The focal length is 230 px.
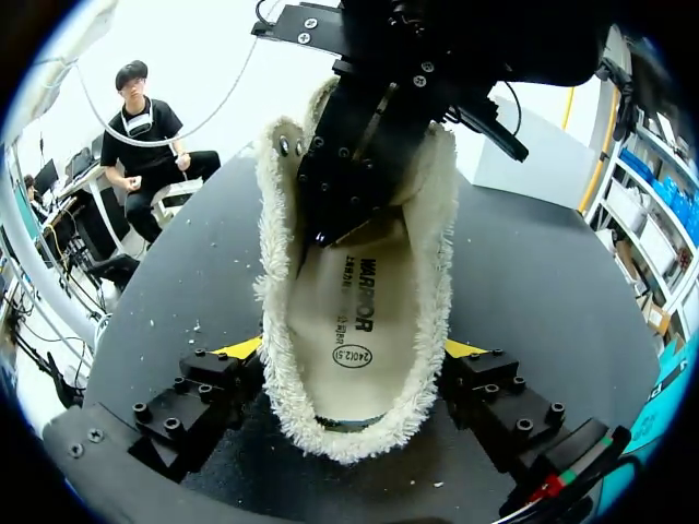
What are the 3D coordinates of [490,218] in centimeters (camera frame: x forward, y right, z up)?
(22.8, 16.2, 4.7)

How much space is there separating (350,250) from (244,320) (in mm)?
78

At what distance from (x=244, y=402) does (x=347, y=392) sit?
42mm

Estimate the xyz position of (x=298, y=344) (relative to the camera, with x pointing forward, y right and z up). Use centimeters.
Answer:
(9.7, -2.3, -3.8)

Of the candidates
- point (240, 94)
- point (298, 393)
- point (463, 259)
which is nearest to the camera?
point (298, 393)

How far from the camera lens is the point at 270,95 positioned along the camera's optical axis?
111.9cm

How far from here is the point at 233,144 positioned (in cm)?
134.9

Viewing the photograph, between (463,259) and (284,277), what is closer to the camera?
(284,277)

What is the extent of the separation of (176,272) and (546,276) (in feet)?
1.104

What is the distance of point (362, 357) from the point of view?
94 mm

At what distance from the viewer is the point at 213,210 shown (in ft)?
0.705

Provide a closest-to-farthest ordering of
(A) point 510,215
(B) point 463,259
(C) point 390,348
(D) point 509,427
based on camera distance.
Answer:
1. (D) point 509,427
2. (C) point 390,348
3. (B) point 463,259
4. (A) point 510,215

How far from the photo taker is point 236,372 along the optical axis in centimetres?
6.8

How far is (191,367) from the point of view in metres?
0.060

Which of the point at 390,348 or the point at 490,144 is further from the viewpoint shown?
the point at 490,144

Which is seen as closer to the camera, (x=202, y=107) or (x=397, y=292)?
(x=397, y=292)

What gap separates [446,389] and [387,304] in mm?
50

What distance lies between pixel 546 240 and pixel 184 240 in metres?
0.404

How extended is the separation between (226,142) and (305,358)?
175.2 centimetres

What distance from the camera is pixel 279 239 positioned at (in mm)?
87

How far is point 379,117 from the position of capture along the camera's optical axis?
83 mm

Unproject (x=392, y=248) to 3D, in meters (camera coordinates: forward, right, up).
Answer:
(0.124, 0.023, 0.006)

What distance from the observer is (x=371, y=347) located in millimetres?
97
